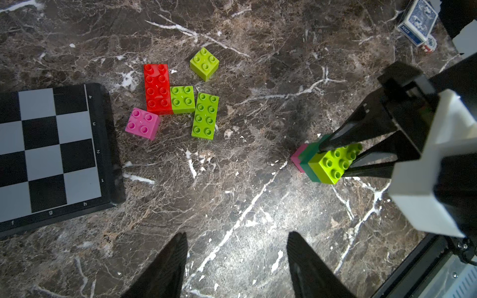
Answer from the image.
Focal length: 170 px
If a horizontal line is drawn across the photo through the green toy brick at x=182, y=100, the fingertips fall below it.
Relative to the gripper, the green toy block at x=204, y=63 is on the left.
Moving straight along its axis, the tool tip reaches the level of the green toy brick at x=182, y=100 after 17.3 cm.
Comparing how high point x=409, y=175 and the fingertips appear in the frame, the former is higher.
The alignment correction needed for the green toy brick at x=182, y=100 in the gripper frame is 7.2 cm to the left and 3.3 cm up.
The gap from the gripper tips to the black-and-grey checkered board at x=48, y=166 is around 22.3 cm.
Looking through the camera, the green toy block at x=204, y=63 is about 24.6 cm away.
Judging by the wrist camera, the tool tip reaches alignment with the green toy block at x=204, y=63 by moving up.
